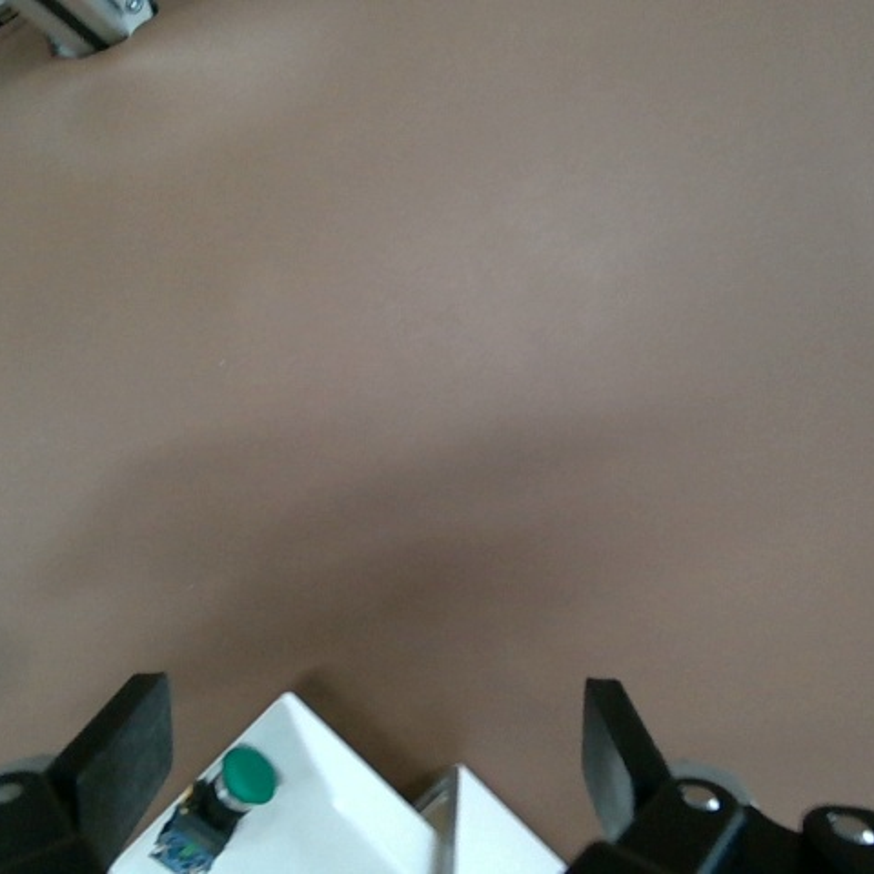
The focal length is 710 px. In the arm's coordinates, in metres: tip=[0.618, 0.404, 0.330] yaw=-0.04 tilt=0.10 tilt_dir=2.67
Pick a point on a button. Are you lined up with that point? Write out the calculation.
Button: at (235, 789)
Spot straight below the gripper: (456, 489)
Offset right in the picture ≈ -0.126 m
Offset up in the picture ≈ -0.163 m
Picture right, in the arm's axes = (cos(yaw), sin(yaw)) = (cos(-0.04), sin(-0.04)) = (0.999, -0.040)
Picture up, in the arm's axes = (-sin(yaw), cos(yaw)) = (0.040, 0.999)
Move = offset right × picture right + offset up × picture up = -0.126 × (0.999, -0.040) + (-0.163) × (0.040, 0.999) = (-0.132, -0.158) m
Target = tip + move = (0.618, 0.404) + (-0.132, -0.158) = (0.486, 0.246) m
Length of the move = √((-0.132)² + (-0.158)²) = 0.206 m
Lined up (within 0.02 m)? 0.206 ≥ 0.02, so no
